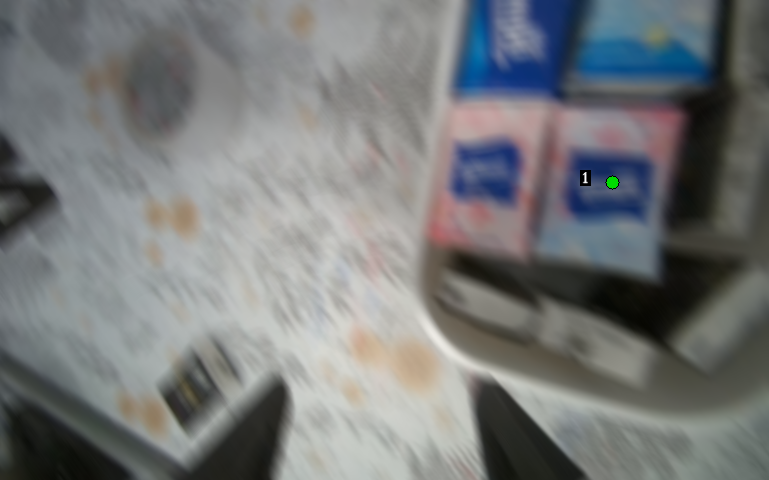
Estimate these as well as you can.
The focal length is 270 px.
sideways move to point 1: right by 105 mm
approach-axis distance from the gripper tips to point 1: 59 mm
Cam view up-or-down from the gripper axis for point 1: up
